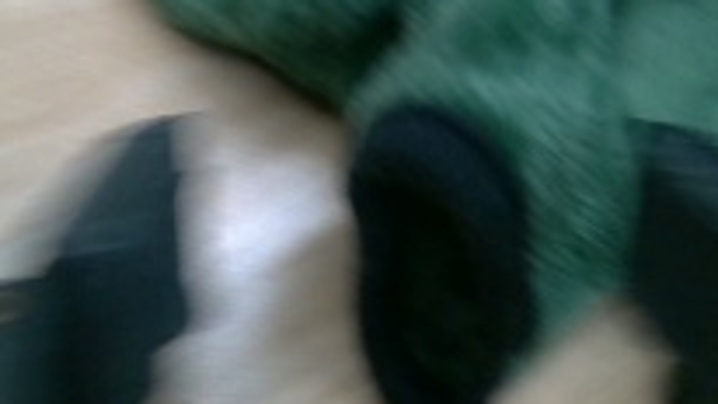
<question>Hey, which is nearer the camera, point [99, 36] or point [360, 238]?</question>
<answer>point [360, 238]</answer>
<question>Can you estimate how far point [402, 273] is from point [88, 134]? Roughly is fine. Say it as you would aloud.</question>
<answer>six centimetres</answer>
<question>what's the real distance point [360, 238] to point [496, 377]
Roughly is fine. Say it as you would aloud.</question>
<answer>three centimetres</answer>
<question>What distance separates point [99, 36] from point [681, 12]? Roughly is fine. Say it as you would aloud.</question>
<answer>eleven centimetres</answer>
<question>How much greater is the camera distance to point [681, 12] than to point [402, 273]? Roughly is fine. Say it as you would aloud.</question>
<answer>three centimetres</answer>
